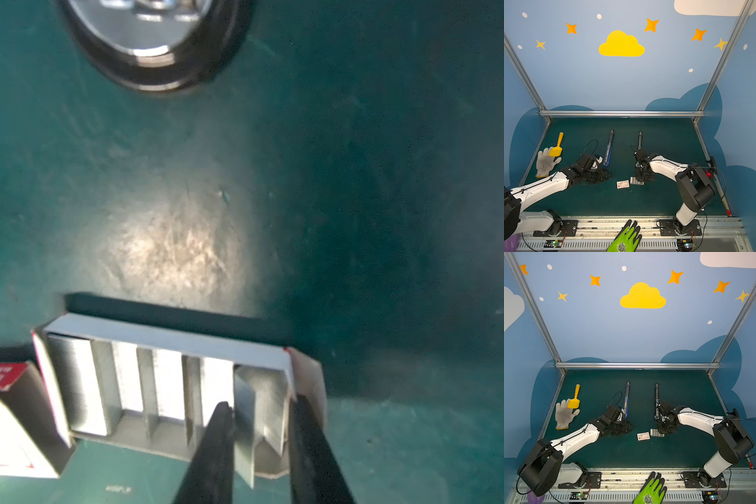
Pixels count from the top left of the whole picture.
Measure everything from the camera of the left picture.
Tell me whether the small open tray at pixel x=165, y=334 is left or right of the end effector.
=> left
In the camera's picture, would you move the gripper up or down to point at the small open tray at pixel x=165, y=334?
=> up
